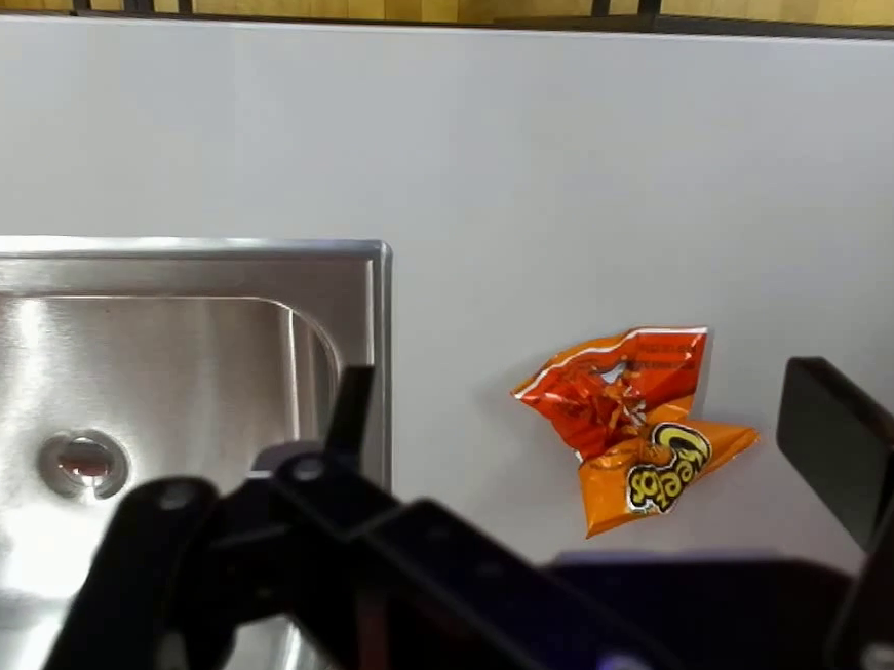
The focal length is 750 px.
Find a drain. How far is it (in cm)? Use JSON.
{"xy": [83, 459], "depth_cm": 58.1}
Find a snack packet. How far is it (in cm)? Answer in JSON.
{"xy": [612, 389], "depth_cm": 45.9}
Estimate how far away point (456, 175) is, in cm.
41.3
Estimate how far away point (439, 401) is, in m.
0.460
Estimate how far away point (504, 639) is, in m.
0.074
